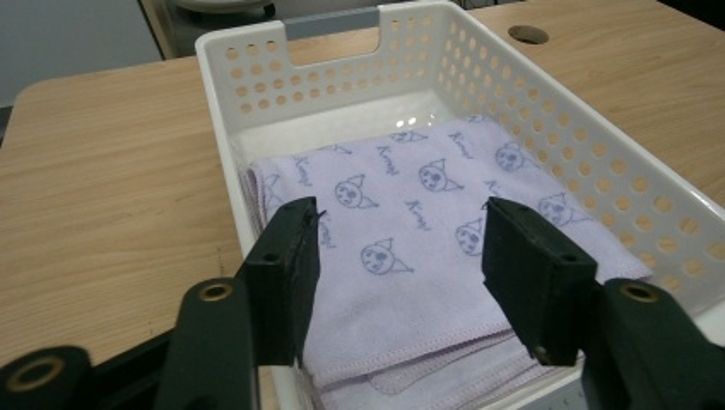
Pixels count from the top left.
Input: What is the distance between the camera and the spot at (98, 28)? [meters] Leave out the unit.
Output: 1.068
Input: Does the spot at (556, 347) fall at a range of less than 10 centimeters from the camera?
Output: yes
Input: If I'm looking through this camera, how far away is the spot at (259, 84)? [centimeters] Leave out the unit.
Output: 29.7
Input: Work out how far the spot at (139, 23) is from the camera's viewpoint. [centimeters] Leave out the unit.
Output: 111.5
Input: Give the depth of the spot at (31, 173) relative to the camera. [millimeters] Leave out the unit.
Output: 286
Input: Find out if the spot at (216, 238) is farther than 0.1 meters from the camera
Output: yes
